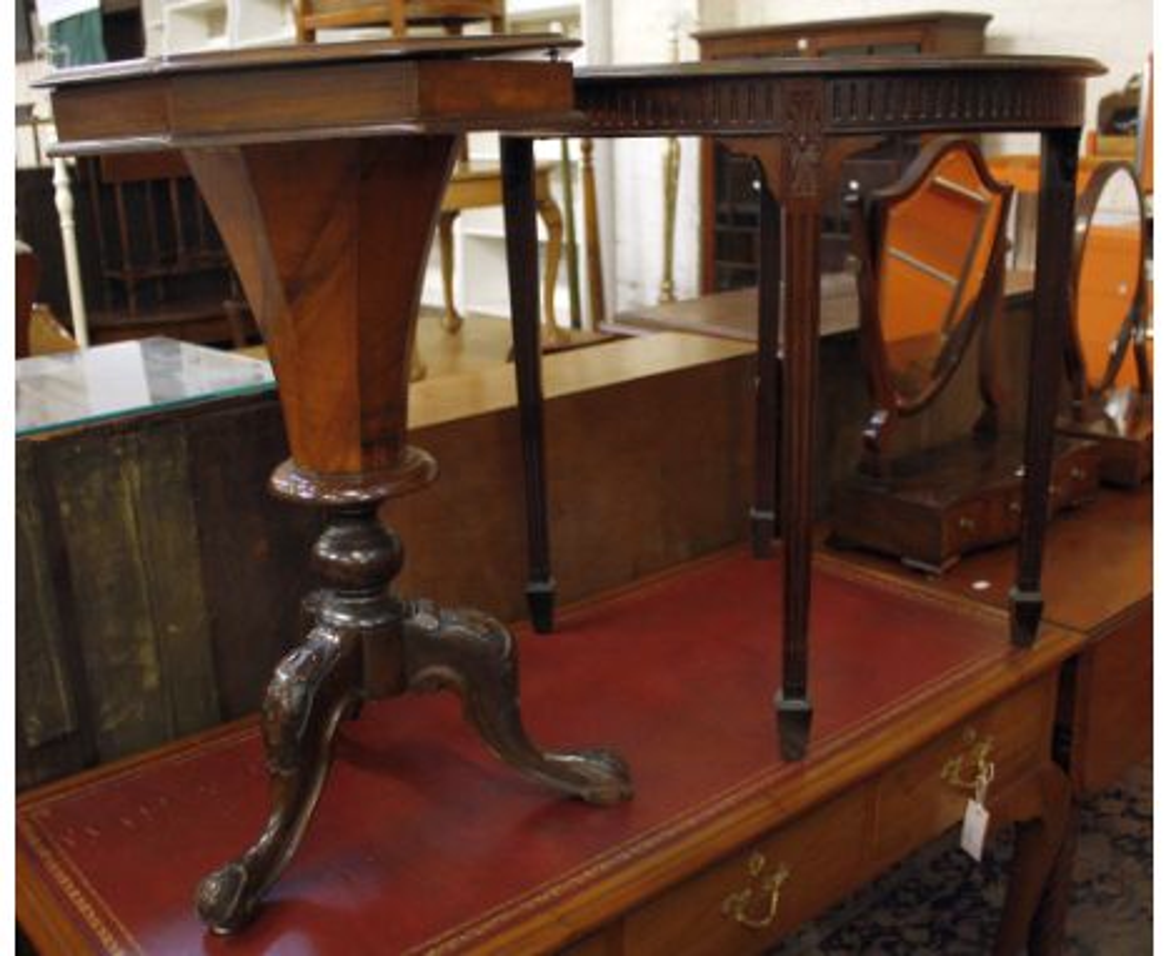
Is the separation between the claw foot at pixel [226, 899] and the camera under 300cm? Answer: yes
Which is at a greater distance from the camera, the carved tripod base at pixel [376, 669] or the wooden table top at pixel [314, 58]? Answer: the carved tripod base
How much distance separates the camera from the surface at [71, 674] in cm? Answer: around 190cm
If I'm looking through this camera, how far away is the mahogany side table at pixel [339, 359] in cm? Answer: around 160cm
